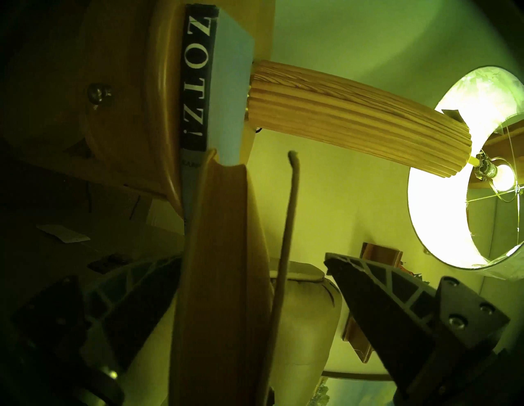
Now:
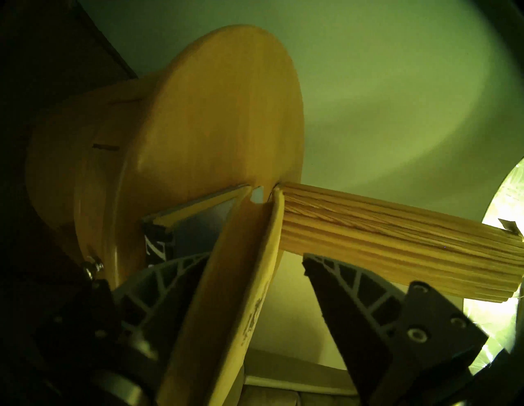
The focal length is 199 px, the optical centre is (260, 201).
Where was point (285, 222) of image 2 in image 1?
[264, 91]
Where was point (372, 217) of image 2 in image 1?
[340, 87]
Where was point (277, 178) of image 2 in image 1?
[255, 54]
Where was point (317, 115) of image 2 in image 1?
[283, 15]
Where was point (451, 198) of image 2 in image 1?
hidden
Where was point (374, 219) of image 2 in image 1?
[343, 88]
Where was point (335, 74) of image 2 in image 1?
out of view
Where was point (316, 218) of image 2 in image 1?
[294, 87]
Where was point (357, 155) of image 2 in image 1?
[317, 63]
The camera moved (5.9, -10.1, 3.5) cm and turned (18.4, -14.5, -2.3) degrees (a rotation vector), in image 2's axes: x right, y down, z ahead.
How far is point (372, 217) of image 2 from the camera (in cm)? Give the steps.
Same point in image 1: (340, 87)
Lens distortion: too large to triangulate
Estimated depth ≈ 26.1 cm
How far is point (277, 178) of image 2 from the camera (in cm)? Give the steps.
Same point in image 1: (255, 54)
Lens distortion: too large to triangulate
Estimated depth ≈ 33.8 cm
